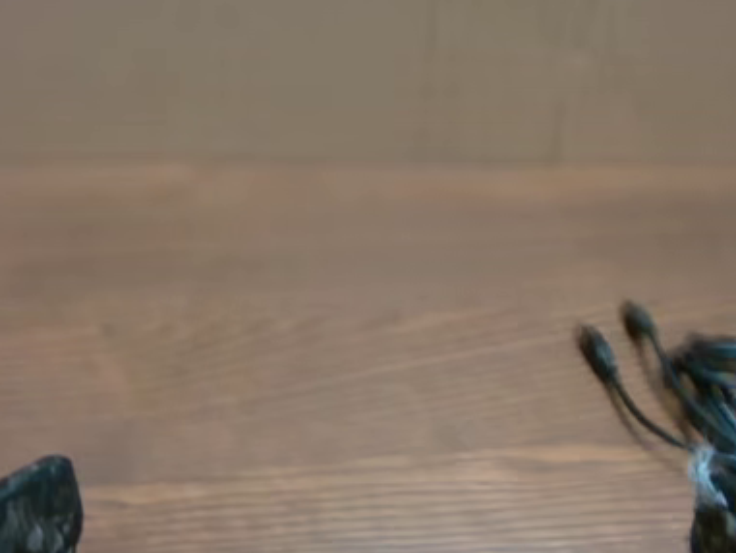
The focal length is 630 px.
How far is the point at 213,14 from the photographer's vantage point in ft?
1.78

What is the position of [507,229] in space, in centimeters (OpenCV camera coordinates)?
(11.6, -3.9, 51.7)

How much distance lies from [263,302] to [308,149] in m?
0.24

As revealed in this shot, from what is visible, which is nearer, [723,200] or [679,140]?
[723,200]

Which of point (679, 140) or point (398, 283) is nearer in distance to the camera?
point (398, 283)

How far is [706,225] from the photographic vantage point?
1.775 ft

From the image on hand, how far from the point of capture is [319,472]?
30.3cm

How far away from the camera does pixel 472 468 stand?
308 mm

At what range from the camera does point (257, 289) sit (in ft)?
1.41

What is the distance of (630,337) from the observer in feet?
1.32

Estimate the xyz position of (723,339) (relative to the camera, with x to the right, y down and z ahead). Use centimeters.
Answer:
(23.5, 4.2, 40.3)

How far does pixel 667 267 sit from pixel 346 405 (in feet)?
0.95

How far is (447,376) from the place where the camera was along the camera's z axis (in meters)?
0.36

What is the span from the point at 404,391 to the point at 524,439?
0.230ft

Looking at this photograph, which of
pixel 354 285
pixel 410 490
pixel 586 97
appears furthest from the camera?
pixel 586 97

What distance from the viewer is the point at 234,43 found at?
0.56 meters

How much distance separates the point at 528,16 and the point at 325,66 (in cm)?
19.4

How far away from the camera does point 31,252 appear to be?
455 millimetres

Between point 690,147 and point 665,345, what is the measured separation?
366mm

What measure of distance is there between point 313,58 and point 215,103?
99 mm

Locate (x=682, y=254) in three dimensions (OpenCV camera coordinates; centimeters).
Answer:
(25.5, -1.8, 49.6)

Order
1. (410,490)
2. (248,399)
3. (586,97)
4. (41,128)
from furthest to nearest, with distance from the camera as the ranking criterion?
1. (586,97)
2. (41,128)
3. (248,399)
4. (410,490)

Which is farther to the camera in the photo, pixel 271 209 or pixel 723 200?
pixel 723 200
